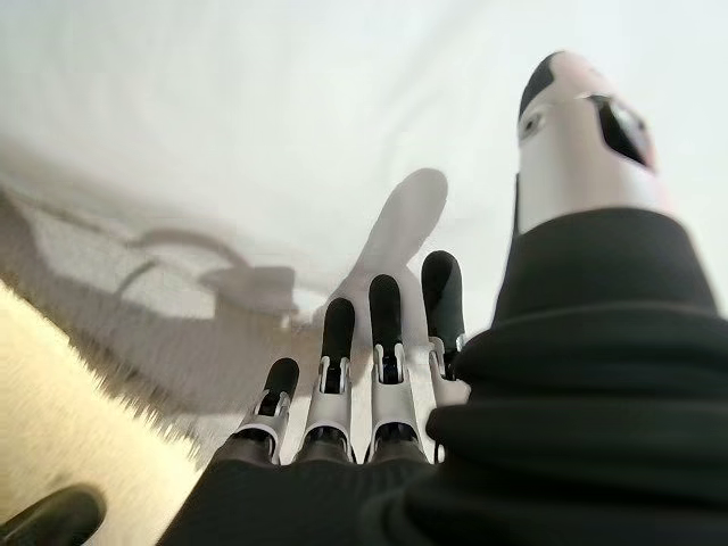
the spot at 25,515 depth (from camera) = 28.9 centimetres
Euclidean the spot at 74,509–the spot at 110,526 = 3.4 centimetres
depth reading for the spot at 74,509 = 30.2 centimetres
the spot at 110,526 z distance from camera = 30.9 centimetres
